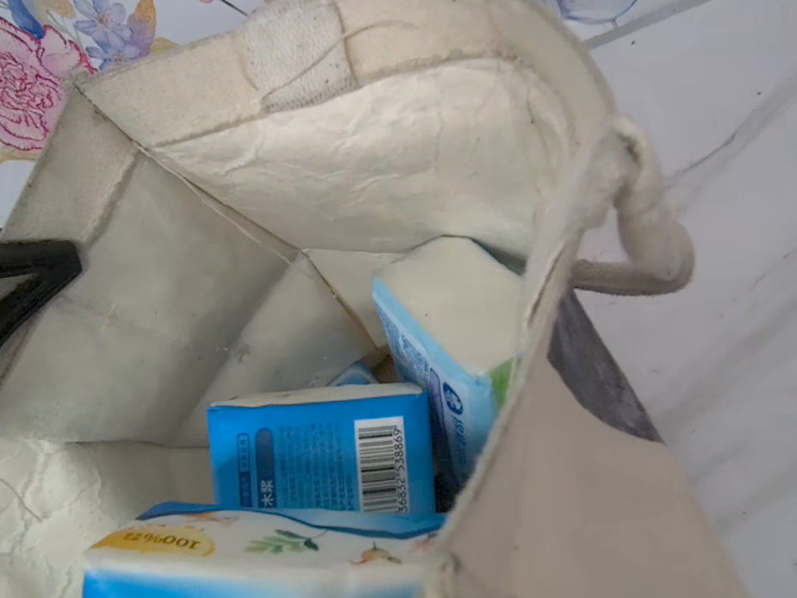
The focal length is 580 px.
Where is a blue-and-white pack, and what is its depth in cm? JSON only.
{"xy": [319, 446], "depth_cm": 23.0}
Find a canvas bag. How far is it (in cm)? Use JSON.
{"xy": [394, 115], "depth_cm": 21.0}
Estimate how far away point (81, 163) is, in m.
0.214
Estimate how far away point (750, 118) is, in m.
0.424
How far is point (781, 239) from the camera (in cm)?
38.2
